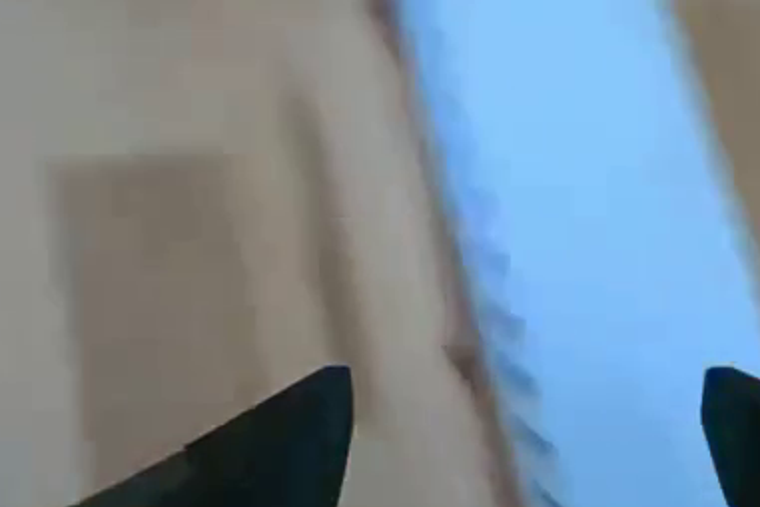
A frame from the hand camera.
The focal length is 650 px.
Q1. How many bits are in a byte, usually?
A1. Eight

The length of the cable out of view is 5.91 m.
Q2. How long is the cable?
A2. 5.91 m

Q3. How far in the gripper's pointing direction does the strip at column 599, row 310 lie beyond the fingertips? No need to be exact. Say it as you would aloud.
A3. six centimetres

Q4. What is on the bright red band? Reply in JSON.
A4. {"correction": "The bright band is light blue, not red", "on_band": "dark marks along its left edge"}

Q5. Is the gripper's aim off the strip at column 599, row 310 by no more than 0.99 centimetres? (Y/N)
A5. N

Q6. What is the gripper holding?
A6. Nothing that can be seen

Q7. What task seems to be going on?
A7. Unclear; perhaps moving over a surface

